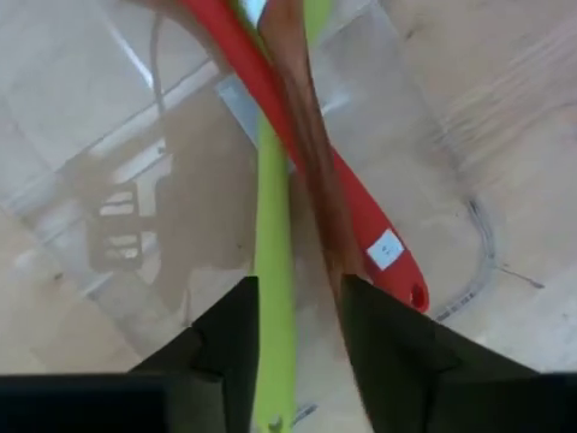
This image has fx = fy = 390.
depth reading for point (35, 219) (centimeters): 12.9
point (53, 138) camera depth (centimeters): 12.6
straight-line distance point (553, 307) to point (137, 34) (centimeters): 20.4
